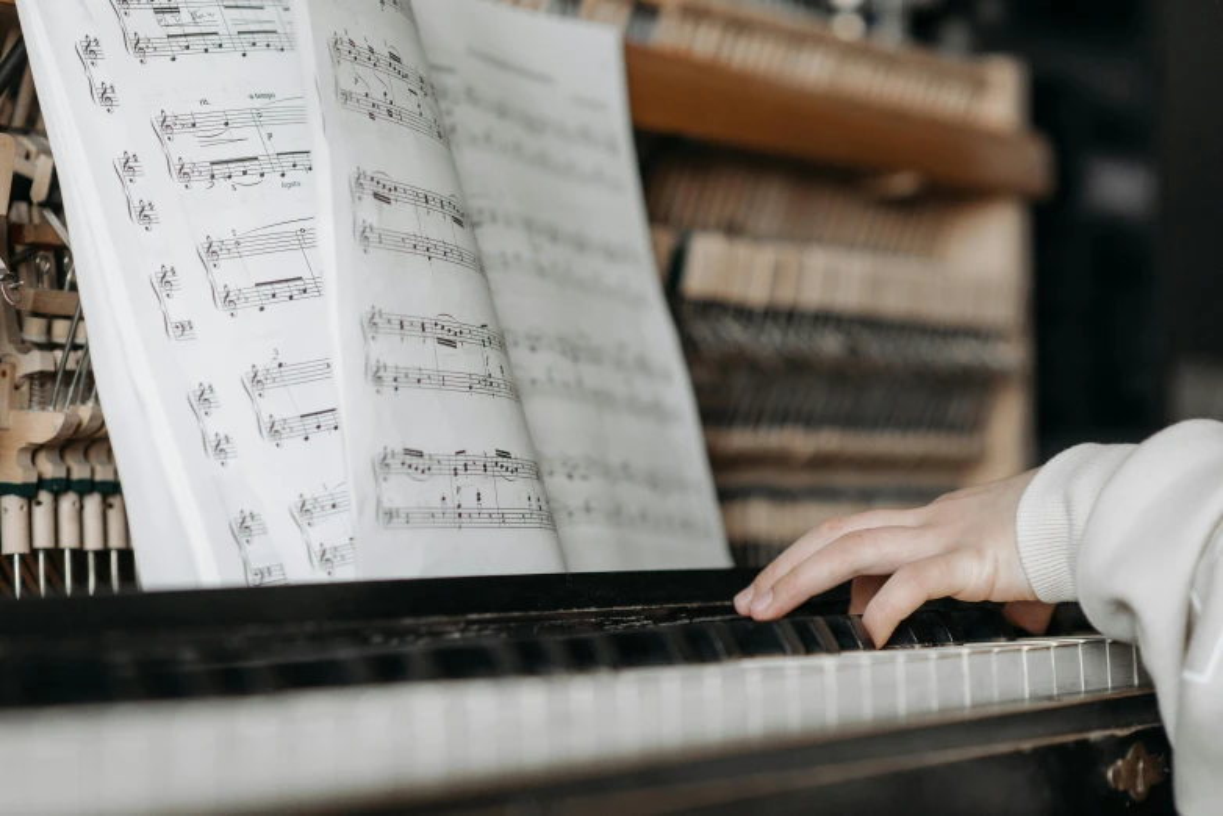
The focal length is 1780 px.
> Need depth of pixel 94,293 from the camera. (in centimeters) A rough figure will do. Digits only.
95
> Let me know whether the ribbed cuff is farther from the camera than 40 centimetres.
Yes.
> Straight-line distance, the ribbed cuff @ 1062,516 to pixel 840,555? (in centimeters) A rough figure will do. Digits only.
11
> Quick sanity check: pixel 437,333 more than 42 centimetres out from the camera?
Yes.
